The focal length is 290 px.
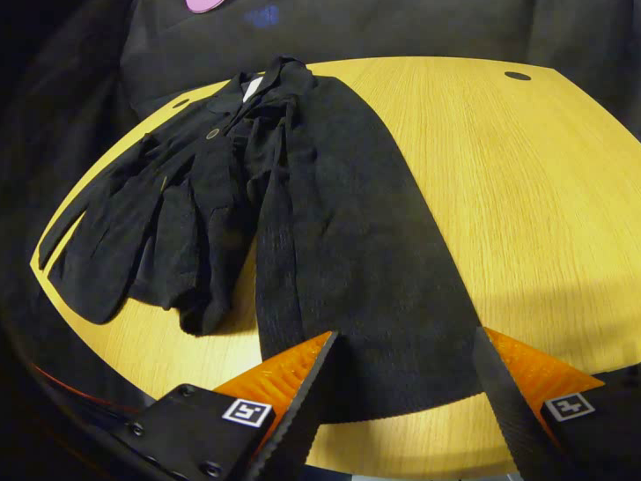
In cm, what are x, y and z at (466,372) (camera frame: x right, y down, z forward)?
(7.1, 7.9, 12.3)

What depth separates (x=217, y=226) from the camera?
0.205 metres

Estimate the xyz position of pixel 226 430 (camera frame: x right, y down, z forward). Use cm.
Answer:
(-3.1, 5.7, 6.0)

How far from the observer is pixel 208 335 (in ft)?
0.600

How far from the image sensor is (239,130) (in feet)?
1.034

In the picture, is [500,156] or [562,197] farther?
[500,156]

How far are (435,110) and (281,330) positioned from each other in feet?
1.143

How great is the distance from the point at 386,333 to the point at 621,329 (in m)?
0.154

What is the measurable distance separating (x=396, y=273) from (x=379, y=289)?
16 millimetres

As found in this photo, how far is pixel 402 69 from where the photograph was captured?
1.600 feet

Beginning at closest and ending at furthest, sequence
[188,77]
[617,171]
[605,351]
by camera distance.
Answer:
1. [605,351]
2. [617,171]
3. [188,77]

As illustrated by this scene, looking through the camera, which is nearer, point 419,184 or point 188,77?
point 419,184

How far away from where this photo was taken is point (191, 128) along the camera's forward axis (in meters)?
0.404

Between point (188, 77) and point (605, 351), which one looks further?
point (188, 77)

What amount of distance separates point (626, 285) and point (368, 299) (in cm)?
18.3

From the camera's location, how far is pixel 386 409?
0.123m

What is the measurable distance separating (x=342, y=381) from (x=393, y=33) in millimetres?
838

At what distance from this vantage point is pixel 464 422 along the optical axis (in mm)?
105

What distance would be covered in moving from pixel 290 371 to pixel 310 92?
0.399 m

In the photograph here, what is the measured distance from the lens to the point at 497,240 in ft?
0.561

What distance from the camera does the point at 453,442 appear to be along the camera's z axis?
99 millimetres

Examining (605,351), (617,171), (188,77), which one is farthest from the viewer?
(188,77)

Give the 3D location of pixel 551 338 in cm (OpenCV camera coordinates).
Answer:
(12.6, 6.5, 11.6)
